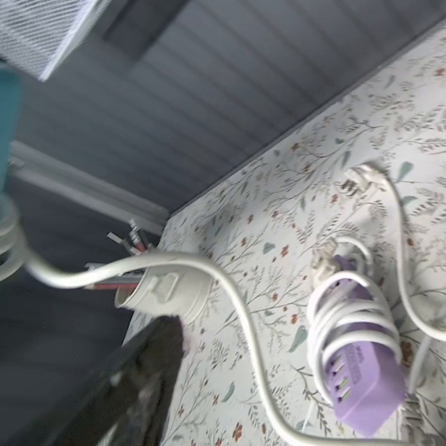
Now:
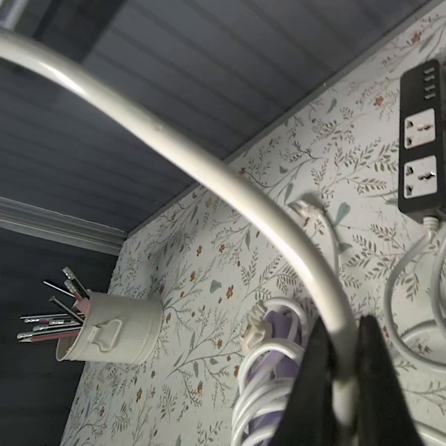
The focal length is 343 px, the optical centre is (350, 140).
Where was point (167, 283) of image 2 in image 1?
[216, 250]
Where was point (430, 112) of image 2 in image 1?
out of view
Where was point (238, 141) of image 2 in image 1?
[290, 122]
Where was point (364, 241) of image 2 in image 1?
[429, 192]
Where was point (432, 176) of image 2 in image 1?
out of view
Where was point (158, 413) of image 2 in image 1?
[209, 365]
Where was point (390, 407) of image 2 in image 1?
on the gripper
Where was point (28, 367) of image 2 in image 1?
[75, 328]
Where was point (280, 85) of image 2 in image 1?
[338, 66]
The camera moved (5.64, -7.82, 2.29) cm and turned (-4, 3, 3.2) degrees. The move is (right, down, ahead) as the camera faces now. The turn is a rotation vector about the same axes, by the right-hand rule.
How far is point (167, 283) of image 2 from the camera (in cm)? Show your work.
Same point in image 1: (216, 250)
Lens distortion: small, but non-square pixels can throw off triangulation
Estimated depth ≈ 62.2 cm
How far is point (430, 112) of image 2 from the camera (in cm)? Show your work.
Same point in image 1: out of view, so can't triangulate
Estimated depth ≈ 34.1 cm
